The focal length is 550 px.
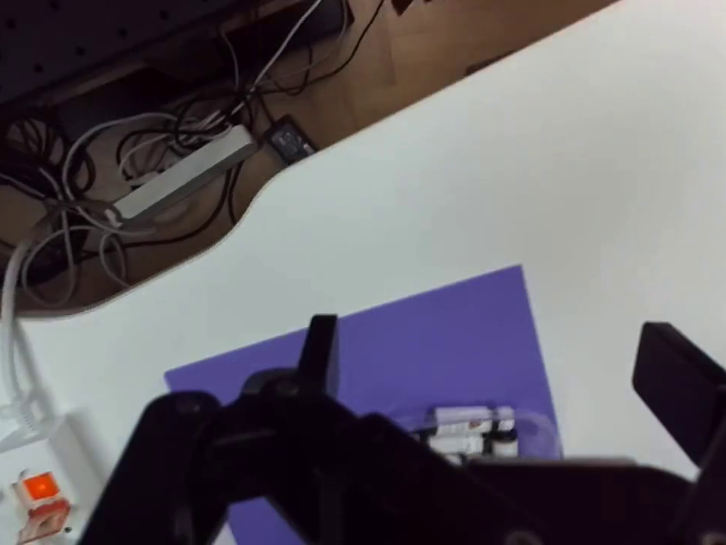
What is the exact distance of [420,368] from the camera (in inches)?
19.96

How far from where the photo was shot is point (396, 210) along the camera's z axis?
47.2 centimetres

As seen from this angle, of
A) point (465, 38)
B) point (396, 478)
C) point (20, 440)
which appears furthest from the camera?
point (465, 38)

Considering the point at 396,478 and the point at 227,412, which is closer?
the point at 396,478

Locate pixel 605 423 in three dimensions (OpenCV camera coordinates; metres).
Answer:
(0.244, 0.152, 0.548)

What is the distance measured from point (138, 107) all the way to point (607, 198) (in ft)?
3.071

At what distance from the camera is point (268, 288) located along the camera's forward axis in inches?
18.61

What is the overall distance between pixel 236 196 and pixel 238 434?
3.708ft

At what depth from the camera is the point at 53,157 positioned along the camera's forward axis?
1.125 m

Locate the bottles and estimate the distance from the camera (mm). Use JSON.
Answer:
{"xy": [470, 420], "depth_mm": 507}

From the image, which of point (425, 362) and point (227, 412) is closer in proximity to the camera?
point (227, 412)

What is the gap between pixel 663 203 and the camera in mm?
502

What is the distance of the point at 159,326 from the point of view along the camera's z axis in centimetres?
46.9

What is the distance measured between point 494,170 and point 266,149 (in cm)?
79.3

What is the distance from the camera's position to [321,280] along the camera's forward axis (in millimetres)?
477

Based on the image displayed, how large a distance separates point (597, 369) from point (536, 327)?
8.2 centimetres

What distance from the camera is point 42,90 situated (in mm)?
390

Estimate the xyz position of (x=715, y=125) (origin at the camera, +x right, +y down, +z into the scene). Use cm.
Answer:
(32.0, -13.4, 49.2)
